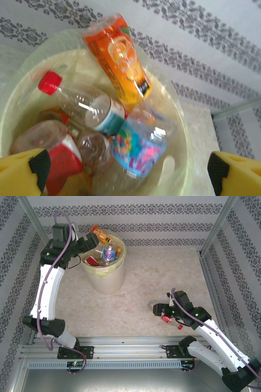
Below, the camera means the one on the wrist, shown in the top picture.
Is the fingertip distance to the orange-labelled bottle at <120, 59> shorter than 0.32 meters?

yes

